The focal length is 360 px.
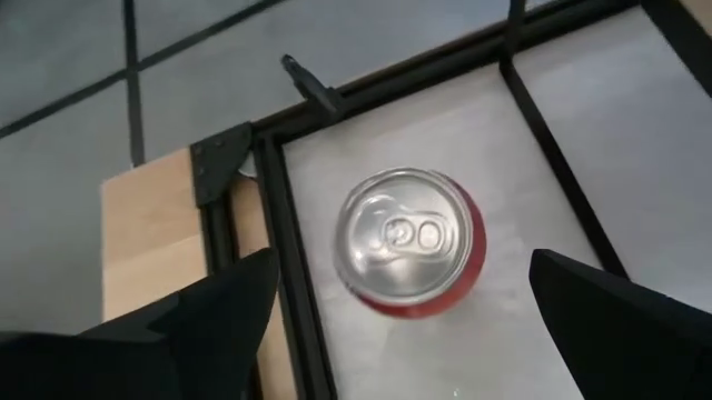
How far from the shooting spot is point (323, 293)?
0.264 metres

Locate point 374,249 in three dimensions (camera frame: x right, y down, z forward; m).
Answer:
(0.006, 0.017, 0.138)

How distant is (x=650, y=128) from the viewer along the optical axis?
236 millimetres

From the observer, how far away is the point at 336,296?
261mm

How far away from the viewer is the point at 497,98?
270 mm

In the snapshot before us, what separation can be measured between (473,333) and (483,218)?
0.077 m

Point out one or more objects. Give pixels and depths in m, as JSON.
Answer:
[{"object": "red aluminium beverage can", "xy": [408, 240], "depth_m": 0.133}]

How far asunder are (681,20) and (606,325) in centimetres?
29.1

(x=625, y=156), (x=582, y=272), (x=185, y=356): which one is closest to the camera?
(x=185, y=356)

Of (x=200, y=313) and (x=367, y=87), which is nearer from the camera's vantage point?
(x=200, y=313)

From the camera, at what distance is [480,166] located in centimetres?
25.9

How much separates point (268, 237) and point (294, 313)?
0.197 ft

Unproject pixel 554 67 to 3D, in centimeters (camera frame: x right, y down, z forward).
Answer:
(14.5, -10.2, 26.5)

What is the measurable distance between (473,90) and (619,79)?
0.098 metres

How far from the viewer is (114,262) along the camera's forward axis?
1.063 ft

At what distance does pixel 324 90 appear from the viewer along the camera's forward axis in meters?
0.280

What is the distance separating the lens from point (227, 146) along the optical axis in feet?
1.036

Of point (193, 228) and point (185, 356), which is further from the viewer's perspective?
point (193, 228)
